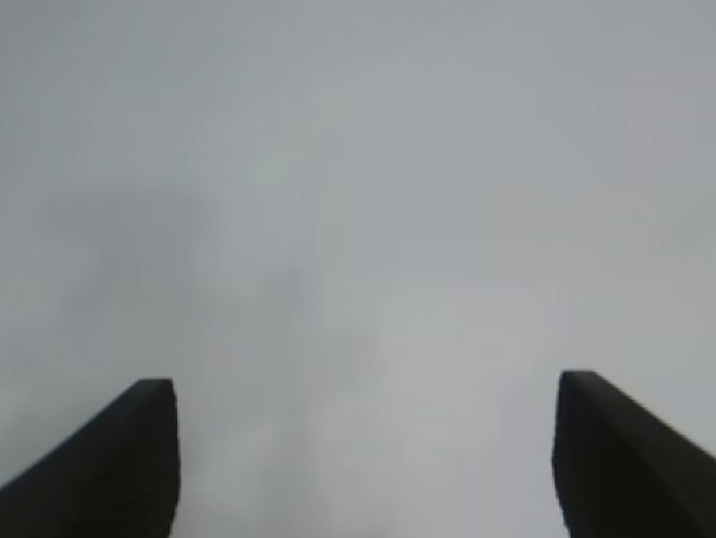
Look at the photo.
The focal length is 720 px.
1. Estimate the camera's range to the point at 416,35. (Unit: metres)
around 0.510 m
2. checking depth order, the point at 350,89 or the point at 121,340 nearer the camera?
the point at 121,340
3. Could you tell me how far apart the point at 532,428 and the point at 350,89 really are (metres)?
around 0.250 m
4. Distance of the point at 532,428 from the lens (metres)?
around 0.358 m
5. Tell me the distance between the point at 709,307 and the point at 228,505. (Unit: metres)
around 0.265 m
